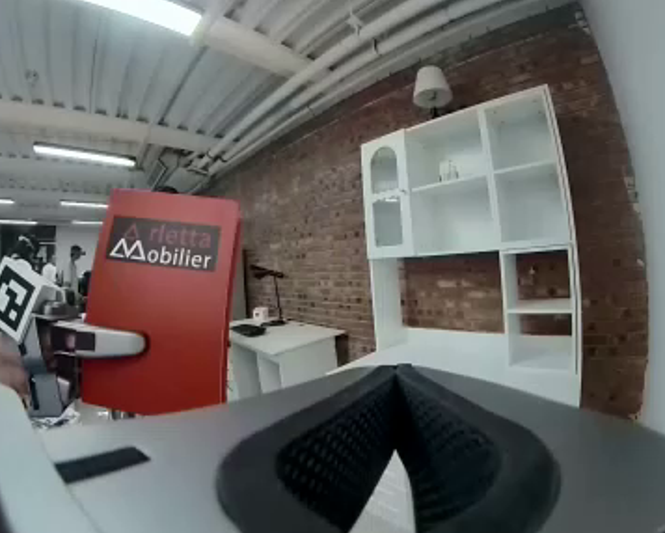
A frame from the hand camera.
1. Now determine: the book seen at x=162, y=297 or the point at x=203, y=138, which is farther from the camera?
The point at x=203, y=138.
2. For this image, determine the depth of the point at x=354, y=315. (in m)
2.082 m.
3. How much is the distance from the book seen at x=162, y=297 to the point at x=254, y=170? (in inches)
124.2 in.
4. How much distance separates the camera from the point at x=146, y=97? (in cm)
244.0 cm.
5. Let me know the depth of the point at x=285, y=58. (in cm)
182.6 cm.
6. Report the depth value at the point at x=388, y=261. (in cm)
160.7 cm.
